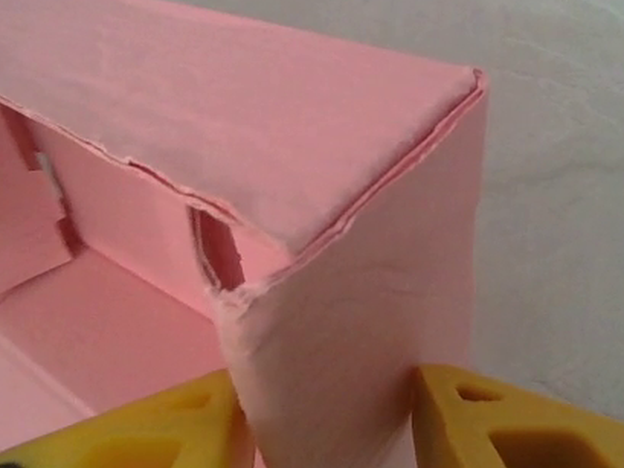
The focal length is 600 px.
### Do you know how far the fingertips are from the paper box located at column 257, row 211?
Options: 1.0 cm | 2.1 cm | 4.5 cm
4.5 cm

